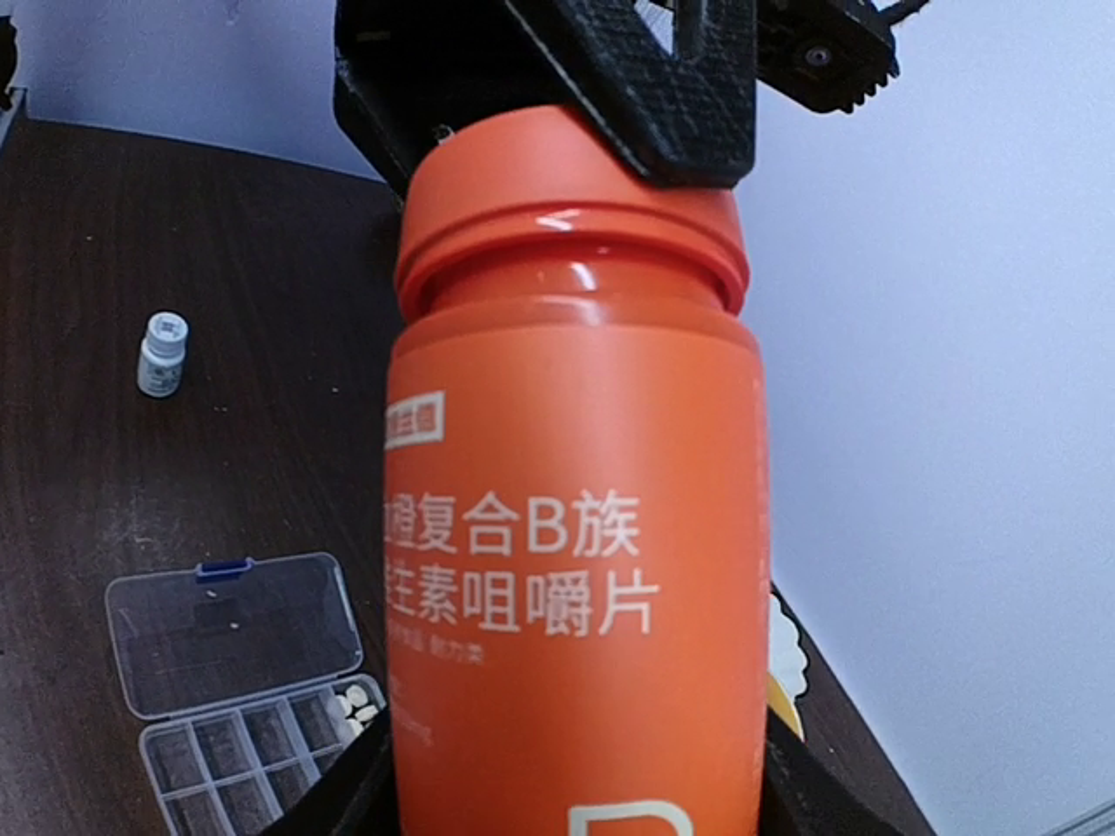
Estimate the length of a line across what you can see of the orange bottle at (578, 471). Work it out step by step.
True span ≈ 4.5 cm
Opposite edges: (385, 471), (765, 471)
Apparent span = 765 - 385 = 380 px
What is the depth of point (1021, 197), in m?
0.461
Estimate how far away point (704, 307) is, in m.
0.063
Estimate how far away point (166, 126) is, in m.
0.510
